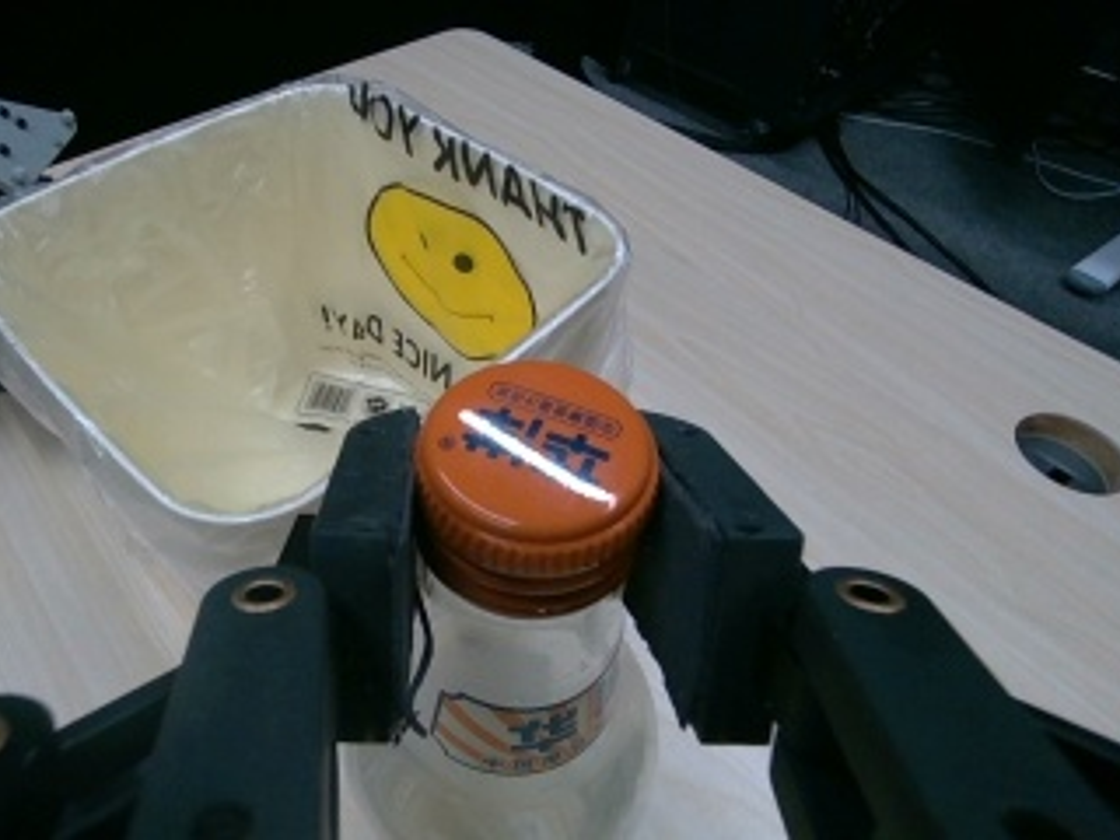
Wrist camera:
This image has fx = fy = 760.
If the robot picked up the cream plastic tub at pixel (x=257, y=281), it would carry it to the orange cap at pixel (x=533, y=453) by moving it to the right in the frame.
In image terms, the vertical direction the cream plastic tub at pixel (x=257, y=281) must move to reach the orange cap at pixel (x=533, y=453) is down.
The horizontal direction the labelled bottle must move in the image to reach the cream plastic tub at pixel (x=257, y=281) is left.
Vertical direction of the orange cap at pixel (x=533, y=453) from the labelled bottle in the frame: up
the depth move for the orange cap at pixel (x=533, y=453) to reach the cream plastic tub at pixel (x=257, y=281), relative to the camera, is farther
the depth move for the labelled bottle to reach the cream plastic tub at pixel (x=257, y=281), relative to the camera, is farther
